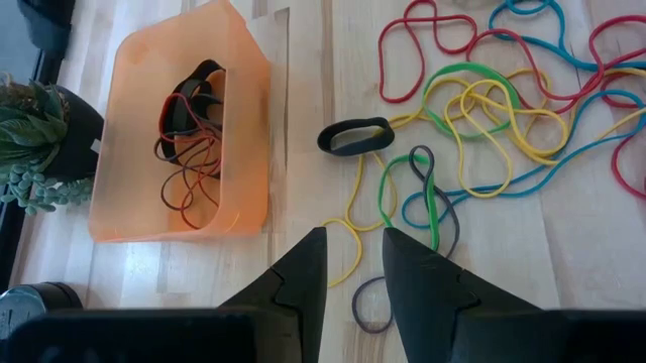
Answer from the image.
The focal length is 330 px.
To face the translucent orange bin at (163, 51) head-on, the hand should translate 16 cm to the left and 7 cm up.
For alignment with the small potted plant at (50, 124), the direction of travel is left.
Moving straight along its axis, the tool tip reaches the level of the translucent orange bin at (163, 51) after 23 cm.
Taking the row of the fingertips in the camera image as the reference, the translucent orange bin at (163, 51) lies above it.
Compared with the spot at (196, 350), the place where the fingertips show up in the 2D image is higher.
